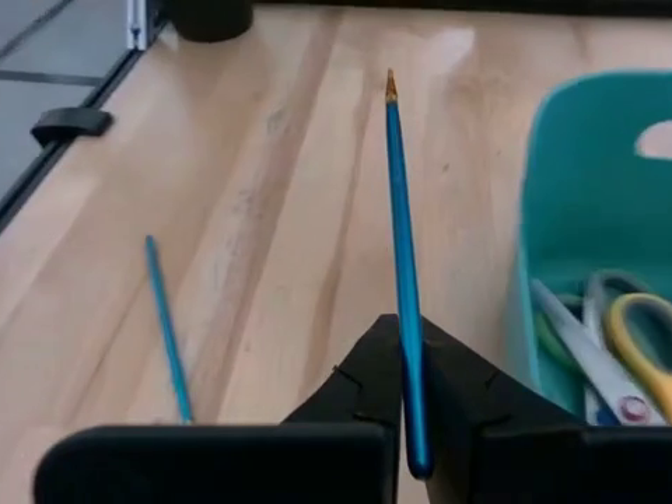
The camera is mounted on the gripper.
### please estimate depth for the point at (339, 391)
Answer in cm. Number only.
6.7

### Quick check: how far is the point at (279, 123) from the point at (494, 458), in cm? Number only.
35.1

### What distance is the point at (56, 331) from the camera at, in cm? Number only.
26.4

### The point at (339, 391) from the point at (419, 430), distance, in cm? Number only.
2.0

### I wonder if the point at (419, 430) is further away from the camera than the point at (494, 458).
Yep

